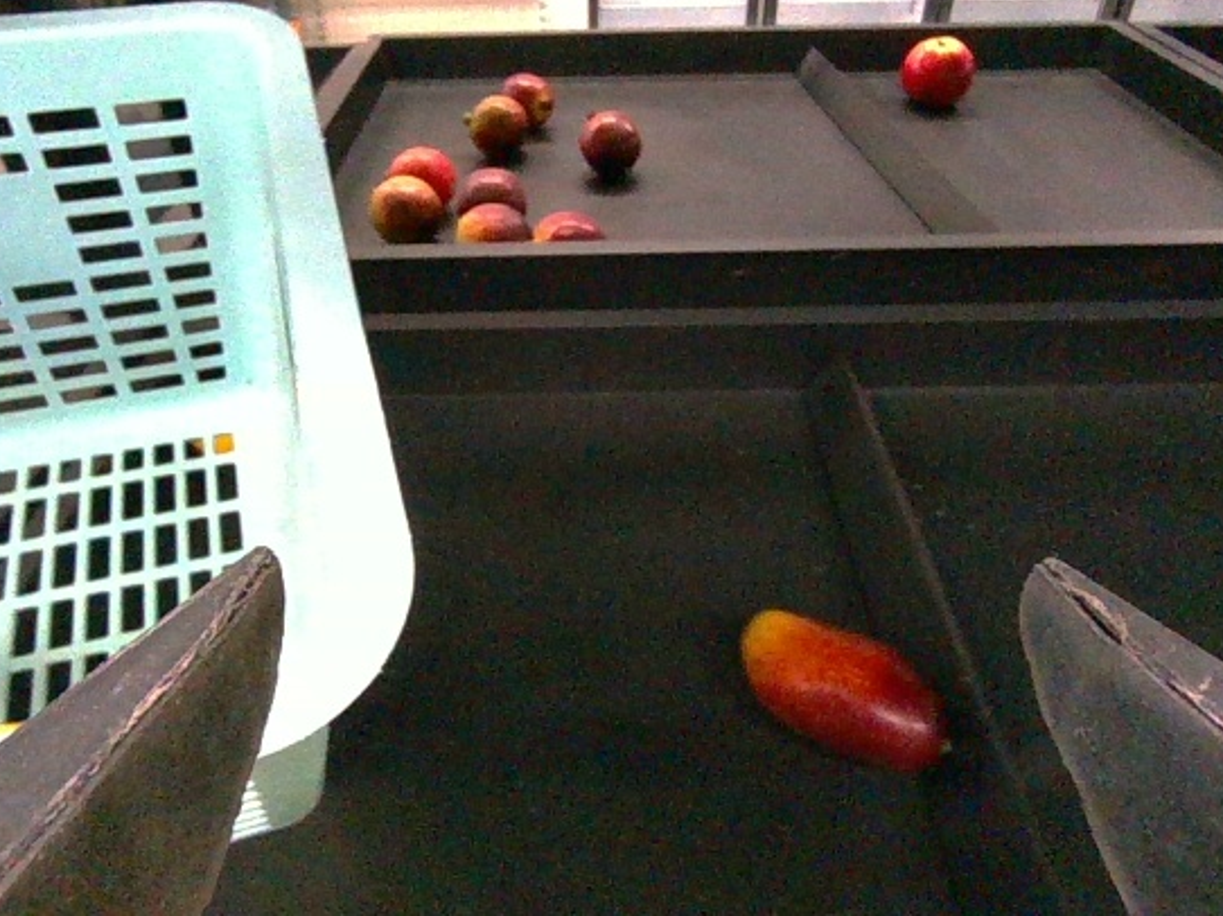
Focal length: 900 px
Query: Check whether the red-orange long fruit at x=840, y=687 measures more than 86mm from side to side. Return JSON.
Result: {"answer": false}
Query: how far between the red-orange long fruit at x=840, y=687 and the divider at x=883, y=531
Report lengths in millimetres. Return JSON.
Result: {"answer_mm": 131}
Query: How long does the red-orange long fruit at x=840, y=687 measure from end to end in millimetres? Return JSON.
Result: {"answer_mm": 111}
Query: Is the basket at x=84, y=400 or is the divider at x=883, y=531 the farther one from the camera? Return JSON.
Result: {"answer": "divider"}
